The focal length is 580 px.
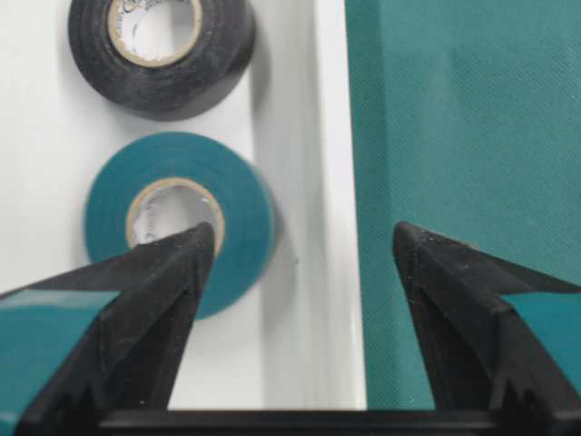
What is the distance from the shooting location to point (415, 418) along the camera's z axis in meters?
0.071

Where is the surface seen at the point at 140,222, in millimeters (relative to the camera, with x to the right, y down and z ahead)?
(-54, 3, 221)

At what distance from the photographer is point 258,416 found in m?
0.072

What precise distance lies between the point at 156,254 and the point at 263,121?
121mm

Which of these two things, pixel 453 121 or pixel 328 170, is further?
pixel 453 121

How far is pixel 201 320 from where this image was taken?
0.756 feet

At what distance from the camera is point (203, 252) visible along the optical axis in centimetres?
14.5

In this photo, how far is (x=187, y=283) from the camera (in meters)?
0.133

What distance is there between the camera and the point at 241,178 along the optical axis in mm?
214

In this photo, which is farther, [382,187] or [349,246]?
[382,187]

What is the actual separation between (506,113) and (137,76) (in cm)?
14.1

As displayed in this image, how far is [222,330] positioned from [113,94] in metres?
0.101

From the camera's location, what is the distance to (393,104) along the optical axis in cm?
22.6

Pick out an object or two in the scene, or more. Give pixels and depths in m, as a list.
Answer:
- shallow white rectangular plastic case (331, 182): 0.186 m
- teal tape roll (231, 204): 0.214 m

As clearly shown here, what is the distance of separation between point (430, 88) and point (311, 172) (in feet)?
0.206

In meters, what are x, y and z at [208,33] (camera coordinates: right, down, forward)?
(-0.028, -0.068, 0.218)

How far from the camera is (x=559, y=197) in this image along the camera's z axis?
0.217 m

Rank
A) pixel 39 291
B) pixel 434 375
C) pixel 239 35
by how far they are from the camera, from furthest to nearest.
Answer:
1. pixel 239 35
2. pixel 434 375
3. pixel 39 291
